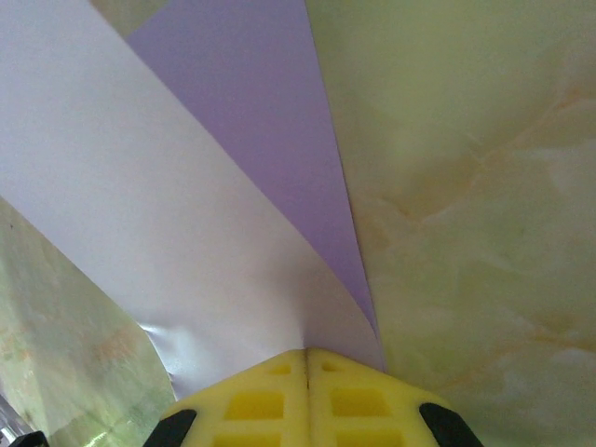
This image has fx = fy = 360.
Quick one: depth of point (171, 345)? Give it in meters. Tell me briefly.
In this image, the depth of point (171, 345) is roughly 0.135 m.
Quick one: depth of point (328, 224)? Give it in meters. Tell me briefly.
In this image, the depth of point (328, 224) is roughly 0.078 m.
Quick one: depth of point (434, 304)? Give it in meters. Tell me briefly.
In this image, the depth of point (434, 304) is roughly 0.069 m.
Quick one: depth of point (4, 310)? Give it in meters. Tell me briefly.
In this image, the depth of point (4, 310) is roughly 0.306 m.
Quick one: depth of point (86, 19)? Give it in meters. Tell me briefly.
In this image, the depth of point (86, 19) is roughly 0.098 m.
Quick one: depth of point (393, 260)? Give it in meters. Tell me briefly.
In this image, the depth of point (393, 260) is roughly 0.072 m.
